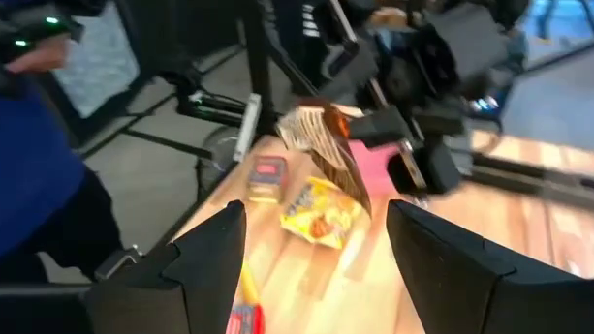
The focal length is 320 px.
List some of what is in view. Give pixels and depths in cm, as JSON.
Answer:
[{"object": "packet", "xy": [324, 146], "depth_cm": 19.3}]

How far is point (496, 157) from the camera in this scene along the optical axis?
635 mm

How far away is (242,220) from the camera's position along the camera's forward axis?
0.10 meters

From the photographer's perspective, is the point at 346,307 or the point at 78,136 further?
the point at 78,136

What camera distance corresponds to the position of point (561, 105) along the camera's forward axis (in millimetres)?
2301

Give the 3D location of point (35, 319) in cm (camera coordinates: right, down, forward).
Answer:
(-3.0, 1.8, 3.6)

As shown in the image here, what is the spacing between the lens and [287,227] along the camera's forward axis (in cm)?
51.7

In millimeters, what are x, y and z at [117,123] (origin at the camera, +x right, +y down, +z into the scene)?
(-1391, -339, 2429)

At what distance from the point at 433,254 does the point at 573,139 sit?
2.58m

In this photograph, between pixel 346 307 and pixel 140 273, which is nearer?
pixel 140 273

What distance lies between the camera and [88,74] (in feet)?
6.96

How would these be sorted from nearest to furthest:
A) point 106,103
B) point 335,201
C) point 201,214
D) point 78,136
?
point 335,201
point 201,214
point 78,136
point 106,103

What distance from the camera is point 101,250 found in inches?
38.38

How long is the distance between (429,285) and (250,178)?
0.51 metres

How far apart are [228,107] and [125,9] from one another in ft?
7.36

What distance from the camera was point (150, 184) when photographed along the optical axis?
1.88 meters

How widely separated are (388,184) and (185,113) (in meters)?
0.57

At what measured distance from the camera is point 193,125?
2.37 m
